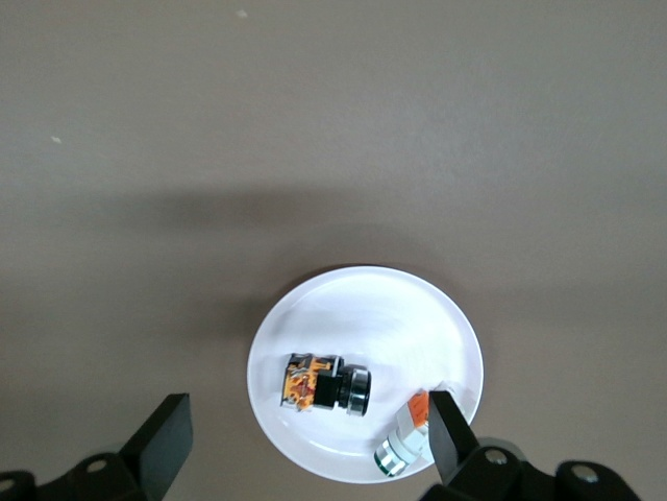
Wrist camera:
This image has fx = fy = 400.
if the hand moves 90 mm straight ahead, does it still fall short of the plate at (364, 314)
Reply YES or NO.

YES

Compute the lateral displacement of the switch at (324, 382) from the center of the fingertips. Give it in mm. Leave out the unit. Count right as positive.

4

how far in front of the tool tip is the switch at (324, 382), along the approach
Give it in mm. Leave out the unit.

136

